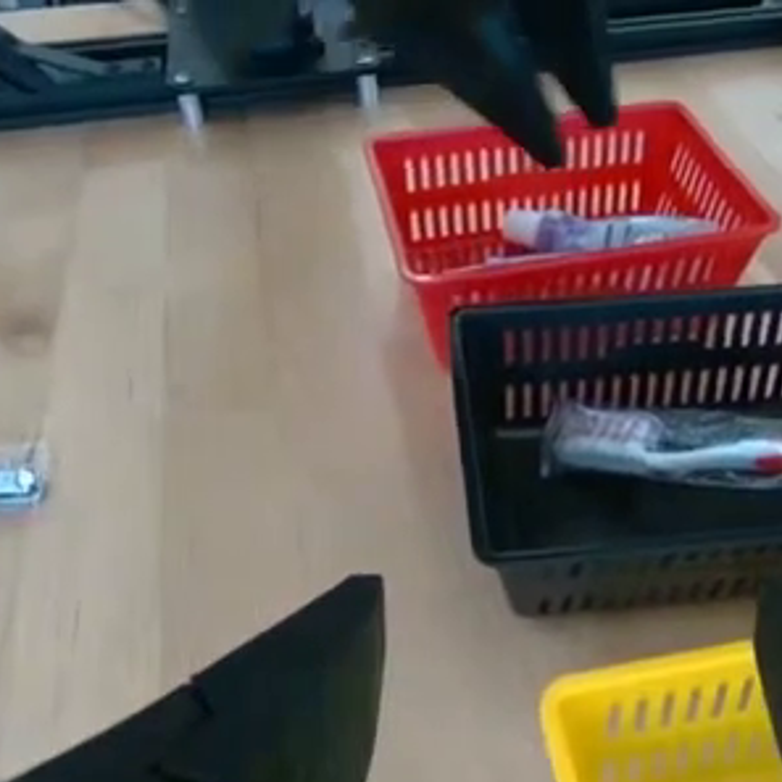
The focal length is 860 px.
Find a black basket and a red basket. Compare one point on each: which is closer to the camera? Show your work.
Black basket: pixel (756, 351), depth ≈ 32.7 cm
Red basket: pixel (646, 167), depth ≈ 41.5 cm
Comparison: 32.7 < 41.5
Closer: black basket
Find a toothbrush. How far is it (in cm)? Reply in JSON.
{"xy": [604, 438], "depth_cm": 30.7}
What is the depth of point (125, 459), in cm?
32.9
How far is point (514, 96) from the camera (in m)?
0.271
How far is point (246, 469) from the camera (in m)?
0.326
